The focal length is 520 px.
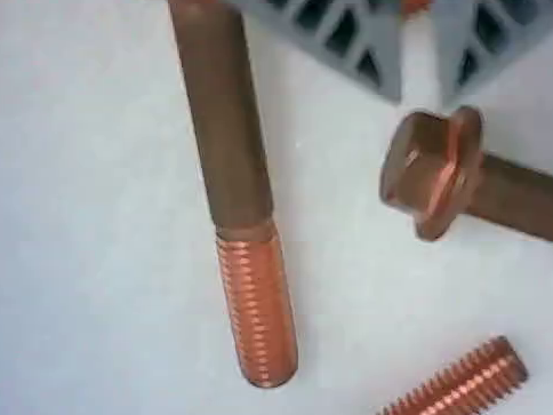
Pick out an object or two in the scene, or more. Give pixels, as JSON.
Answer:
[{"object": "copper bolt", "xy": [431, 170]}, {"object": "white sheet", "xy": [32, 274]}]

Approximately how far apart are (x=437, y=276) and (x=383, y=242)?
0.021 metres

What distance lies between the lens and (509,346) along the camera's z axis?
0.173 m

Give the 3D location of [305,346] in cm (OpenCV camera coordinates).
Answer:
(0.9, 4.6, 17.2)

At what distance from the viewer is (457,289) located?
0.182m

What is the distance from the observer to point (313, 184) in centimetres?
18.8

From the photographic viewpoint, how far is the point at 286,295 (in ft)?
0.566

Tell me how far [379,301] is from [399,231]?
26 mm

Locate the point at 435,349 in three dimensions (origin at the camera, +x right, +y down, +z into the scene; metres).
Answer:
(0.052, 0.046, 0.175)

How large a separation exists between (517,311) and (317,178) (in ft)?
0.264

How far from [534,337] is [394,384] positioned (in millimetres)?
50

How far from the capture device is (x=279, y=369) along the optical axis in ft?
0.544

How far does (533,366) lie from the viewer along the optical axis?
6.91 inches

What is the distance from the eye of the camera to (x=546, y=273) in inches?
7.31

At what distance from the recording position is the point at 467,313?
180 millimetres
